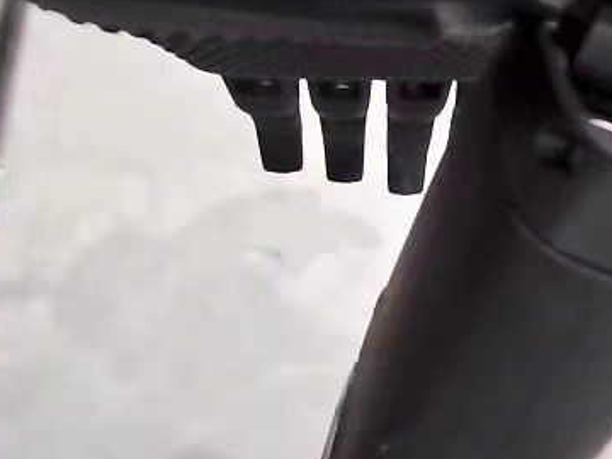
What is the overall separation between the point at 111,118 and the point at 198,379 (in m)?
0.205

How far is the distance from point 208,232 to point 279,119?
0.732ft

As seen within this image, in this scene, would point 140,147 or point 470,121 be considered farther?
point 140,147

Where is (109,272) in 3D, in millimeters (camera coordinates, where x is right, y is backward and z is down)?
(-140, -405, 31)

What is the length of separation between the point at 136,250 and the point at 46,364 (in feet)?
0.386

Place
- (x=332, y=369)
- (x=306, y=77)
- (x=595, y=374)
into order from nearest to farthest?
(x=595, y=374)
(x=306, y=77)
(x=332, y=369)

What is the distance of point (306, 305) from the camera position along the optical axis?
312 mm

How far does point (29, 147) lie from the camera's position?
457 millimetres

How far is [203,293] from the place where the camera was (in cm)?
35.7

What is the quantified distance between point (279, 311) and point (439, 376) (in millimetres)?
257

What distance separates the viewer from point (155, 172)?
387 mm

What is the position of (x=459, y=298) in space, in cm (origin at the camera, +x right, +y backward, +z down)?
(1.9, -6.2, 0.9)

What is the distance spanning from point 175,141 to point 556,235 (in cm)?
35.1

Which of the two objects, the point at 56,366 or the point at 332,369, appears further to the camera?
the point at 56,366

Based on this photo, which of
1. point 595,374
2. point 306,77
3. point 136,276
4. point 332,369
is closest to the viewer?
point 595,374

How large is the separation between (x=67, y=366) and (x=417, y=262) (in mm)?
404

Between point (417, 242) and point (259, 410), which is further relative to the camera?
point (259, 410)

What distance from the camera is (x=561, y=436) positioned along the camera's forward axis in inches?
2.53

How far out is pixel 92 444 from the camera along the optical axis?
0.394 metres

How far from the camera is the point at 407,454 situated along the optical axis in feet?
0.262

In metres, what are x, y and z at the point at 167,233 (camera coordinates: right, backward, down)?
(-0.094, -0.379, 0.002)

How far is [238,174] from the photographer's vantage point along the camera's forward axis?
34.6 centimetres

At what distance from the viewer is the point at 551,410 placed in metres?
0.062
